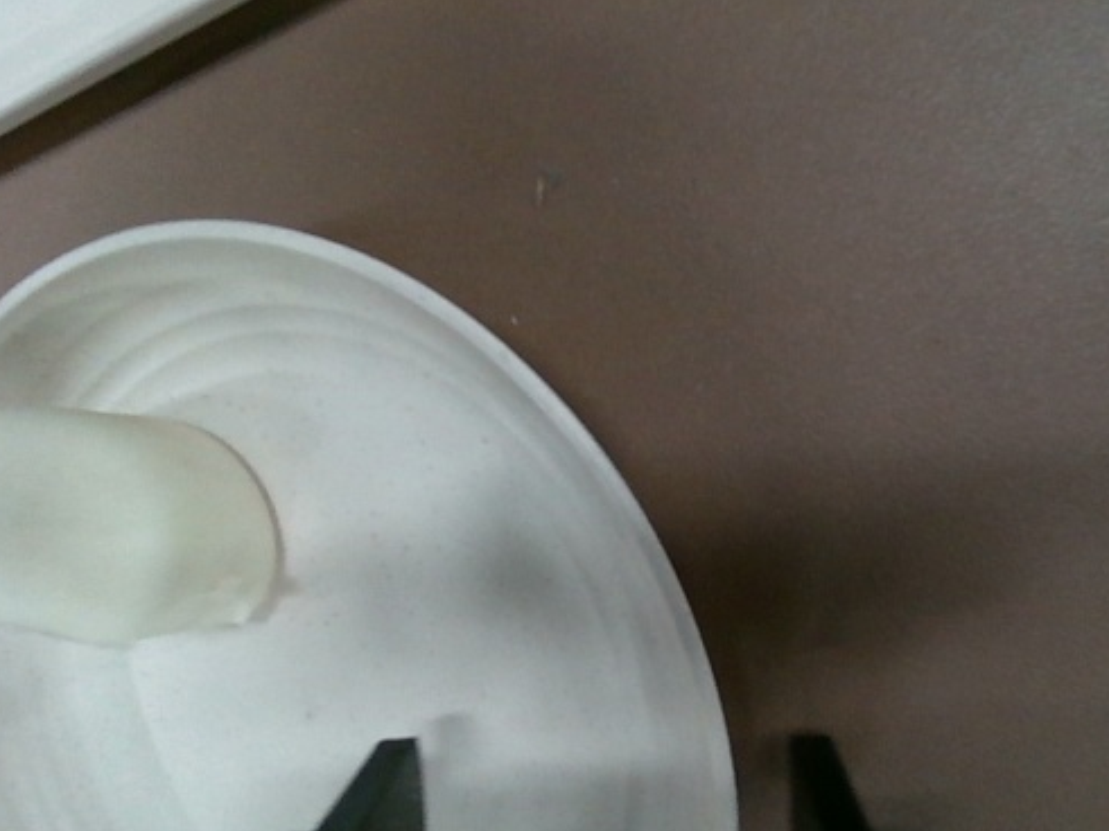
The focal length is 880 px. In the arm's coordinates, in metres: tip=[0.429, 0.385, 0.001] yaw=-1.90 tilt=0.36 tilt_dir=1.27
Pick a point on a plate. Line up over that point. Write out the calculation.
Plate: pixel (479, 597)
Going straight down, the gripper lands at: (605, 773)
Offset right in the image ≈ -0.025 m
Offset up in the image ≈ 0.033 m
Image right, in the arm's axes = (cos(yaw), sin(yaw)) = (cos(-1.90), sin(-1.90)) = (-0.323, -0.946)
Image up, in the arm's axes = (-sin(yaw), cos(yaw)) = (0.946, -0.323)
Move = offset right × image right + offset up × image up = -0.025 × (-0.323, -0.946) + 0.033 × (0.946, -0.323) = (0.039, 0.013) m
Goal = tip + move = (0.429, 0.385) + (0.039, 0.013) = (0.468, 0.398) m
Length of the move = √(0.039² + 0.013²) = 0.041 m
Lined up to begin with (within 0.02 m)? 0.041 ≥ 0.02, so no
